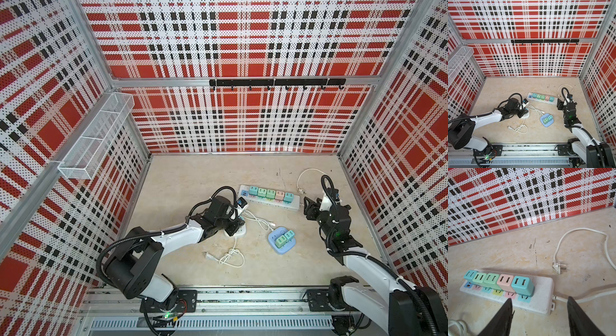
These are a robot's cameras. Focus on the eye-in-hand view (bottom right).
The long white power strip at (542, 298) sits 13 centimetres from the gripper's fingertips.
